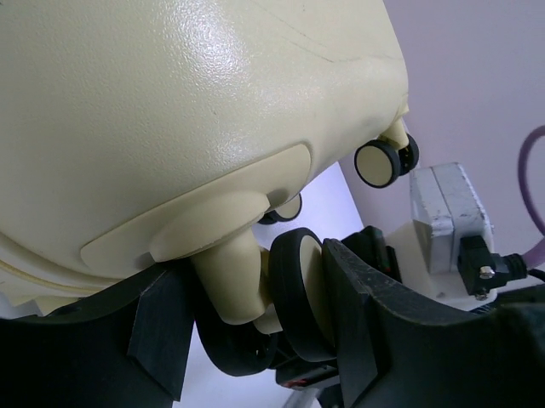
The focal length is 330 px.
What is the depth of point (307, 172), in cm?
12.7
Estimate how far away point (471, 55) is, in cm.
54.9
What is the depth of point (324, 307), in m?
0.125
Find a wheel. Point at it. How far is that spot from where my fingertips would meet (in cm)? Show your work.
Where the fingertips would meet: pixel (257, 244), depth ≈ 14.9 cm
Wheel: pixel (295, 274), depth ≈ 12.0 cm
Forward = object depth - fingertip depth = 12.0 - 14.9 = -2.9 cm
Right of the fingertips ≈ 1.5 cm
Down from the fingertips ≈ 0.8 cm
Total distance = sqrt(forward^2 + right^2 + down^2) = sqrt((-2.9)^2 + 1.5^2 + 0.8^2) = 3.4 cm
